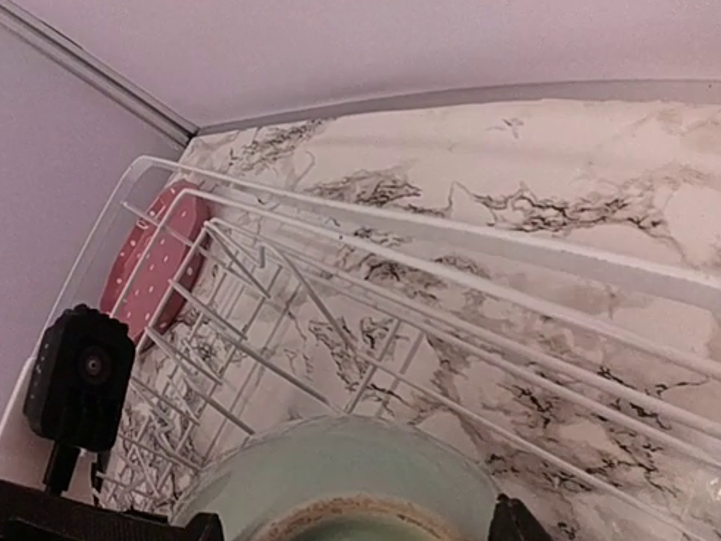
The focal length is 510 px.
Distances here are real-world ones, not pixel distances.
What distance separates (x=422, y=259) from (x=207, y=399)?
6.97 inches

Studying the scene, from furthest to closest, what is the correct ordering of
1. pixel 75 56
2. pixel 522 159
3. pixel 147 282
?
pixel 75 56 > pixel 147 282 > pixel 522 159

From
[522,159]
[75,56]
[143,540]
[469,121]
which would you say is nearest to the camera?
[143,540]

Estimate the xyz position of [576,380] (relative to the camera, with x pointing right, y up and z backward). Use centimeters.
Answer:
(8.4, -4.2, -18.0)

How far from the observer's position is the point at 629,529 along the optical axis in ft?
0.47

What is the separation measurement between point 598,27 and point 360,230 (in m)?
0.18

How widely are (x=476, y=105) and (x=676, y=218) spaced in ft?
0.49

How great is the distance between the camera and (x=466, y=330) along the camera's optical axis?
0.22 metres

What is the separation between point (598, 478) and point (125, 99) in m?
0.68

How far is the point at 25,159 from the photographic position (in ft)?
1.81

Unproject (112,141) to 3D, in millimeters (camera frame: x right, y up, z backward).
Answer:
(-342, 180, -627)

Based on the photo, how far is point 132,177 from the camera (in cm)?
65.2

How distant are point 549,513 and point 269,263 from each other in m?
0.26

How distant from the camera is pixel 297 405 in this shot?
278 mm

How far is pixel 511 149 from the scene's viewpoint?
25.8 centimetres

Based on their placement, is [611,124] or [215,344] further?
[215,344]

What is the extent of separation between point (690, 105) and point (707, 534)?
0.18 m

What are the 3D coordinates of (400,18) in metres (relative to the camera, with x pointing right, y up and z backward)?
(0.025, 0.154, -0.284)

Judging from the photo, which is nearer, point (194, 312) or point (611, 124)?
point (611, 124)

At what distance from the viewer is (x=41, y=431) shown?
0.14 metres

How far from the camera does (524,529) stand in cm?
7.8

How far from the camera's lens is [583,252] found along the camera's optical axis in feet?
0.66

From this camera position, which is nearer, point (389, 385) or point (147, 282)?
point (389, 385)
